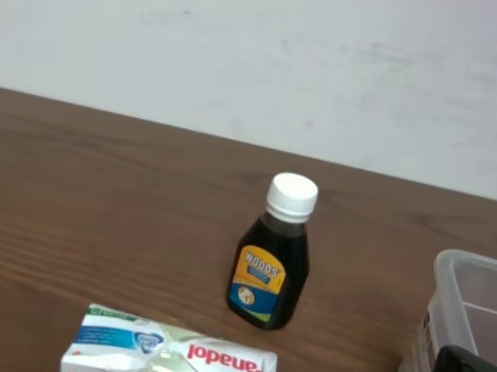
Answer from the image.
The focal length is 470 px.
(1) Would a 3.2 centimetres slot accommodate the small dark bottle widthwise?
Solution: No.
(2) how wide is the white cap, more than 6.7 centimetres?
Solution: No.
